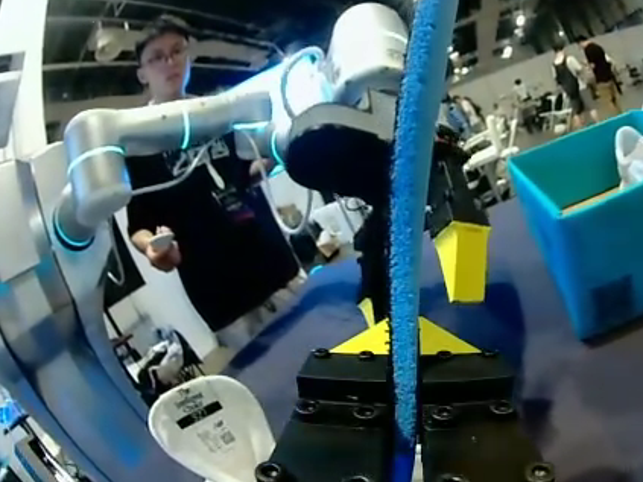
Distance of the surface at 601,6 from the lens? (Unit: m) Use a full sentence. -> The surface at 601,6 lies at roughly 3.23 m from the camera.
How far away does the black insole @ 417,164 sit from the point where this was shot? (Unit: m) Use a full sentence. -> The distance between the lens and the black insole @ 417,164 is 0.06 m.
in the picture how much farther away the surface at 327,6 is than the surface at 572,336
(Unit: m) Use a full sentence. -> Relative to the surface at 572,336, the surface at 327,6 is further back by 5.00 m.
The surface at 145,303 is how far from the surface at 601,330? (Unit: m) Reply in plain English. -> Straight-line distance, the surface at 601,330 to the surface at 145,303: 3.34 m.
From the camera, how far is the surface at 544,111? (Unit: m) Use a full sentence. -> Relative to the camera, the surface at 544,111 sits at a depth of 4.75 m.
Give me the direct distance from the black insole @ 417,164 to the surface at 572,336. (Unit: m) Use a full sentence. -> Between the black insole @ 417,164 and the surface at 572,336, the distance is 0.31 m.
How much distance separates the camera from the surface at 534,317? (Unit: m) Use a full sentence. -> The surface at 534,317 has a depth from the camera of 0.31 m.
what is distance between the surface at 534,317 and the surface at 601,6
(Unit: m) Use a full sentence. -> A straight line from the surface at 534,317 to the surface at 601,6 would be 7.64 m long.
